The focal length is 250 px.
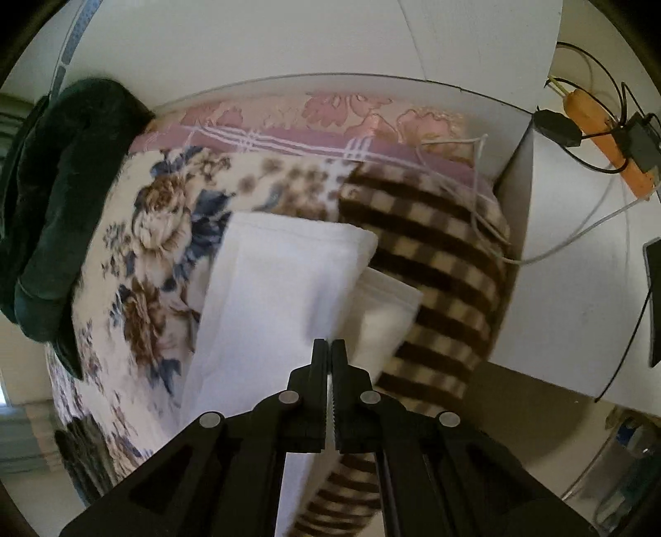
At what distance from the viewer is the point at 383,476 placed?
51 mm

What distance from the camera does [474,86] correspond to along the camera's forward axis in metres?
0.211

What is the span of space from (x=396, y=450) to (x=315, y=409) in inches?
1.23

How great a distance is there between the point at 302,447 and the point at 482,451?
5.4 cm

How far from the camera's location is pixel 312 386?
0.087m

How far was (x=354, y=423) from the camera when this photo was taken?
7.0 centimetres

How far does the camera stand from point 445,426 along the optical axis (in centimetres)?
6.1

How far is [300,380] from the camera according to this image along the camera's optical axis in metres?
0.092

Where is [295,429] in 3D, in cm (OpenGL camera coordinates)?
(-1.0, -4.6, -6.7)

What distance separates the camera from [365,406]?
0.073 metres

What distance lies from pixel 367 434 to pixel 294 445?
22 mm

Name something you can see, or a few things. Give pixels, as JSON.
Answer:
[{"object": "leg hem", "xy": [289, 285]}]

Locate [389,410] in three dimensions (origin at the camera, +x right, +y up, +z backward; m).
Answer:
(0.019, -0.041, -0.071)

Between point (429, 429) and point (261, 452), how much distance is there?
5.0 cm

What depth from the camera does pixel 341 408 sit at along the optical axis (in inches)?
3.01
